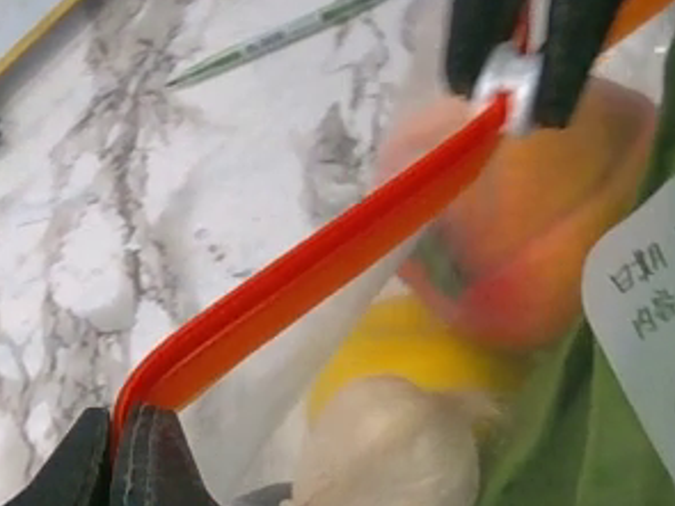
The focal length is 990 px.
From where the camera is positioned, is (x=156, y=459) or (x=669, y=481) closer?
(x=156, y=459)

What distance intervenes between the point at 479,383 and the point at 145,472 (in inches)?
4.73

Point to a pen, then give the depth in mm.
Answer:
[282, 35], 571 mm

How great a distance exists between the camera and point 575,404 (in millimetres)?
214

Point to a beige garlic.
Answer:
[383,468]

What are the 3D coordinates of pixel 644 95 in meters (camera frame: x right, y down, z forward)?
(0.058, -0.030, 0.207)

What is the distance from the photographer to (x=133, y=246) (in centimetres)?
51.3

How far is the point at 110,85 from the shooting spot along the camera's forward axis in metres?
0.579

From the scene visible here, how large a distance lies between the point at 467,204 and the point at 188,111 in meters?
0.376

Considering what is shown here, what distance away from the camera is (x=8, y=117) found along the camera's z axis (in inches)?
22.92

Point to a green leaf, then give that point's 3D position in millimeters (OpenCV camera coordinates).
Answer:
(589,479), at (51, 47, 214)

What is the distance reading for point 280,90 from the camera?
1.809ft

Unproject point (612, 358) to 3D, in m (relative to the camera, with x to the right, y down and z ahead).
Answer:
(0.053, 0.021, 0.206)

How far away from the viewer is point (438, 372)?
0.725 feet

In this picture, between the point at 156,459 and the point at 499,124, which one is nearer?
the point at 156,459

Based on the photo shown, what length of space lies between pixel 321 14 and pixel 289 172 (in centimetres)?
10.7

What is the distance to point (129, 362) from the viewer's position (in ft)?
1.562

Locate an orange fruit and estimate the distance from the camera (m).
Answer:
(543, 204), 0.201 m

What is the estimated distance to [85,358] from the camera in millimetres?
481

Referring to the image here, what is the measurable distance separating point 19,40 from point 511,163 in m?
0.448

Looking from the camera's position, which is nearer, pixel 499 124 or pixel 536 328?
pixel 499 124
